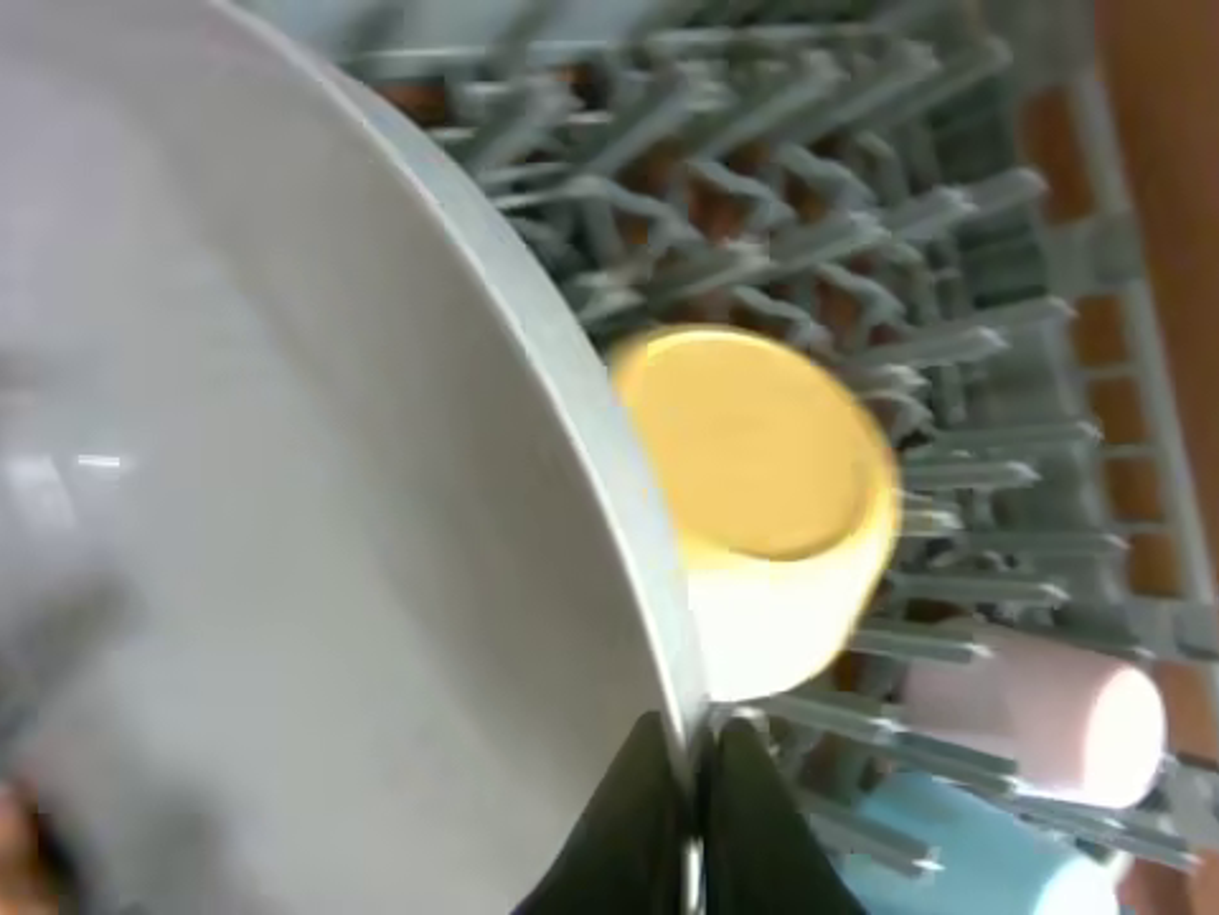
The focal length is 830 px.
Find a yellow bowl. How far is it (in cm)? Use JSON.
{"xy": [750, 496], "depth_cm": 22.8}
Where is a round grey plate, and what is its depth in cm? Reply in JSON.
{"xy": [257, 509], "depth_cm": 14.4}
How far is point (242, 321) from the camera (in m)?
0.129
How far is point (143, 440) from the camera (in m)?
0.152
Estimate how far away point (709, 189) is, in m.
0.352
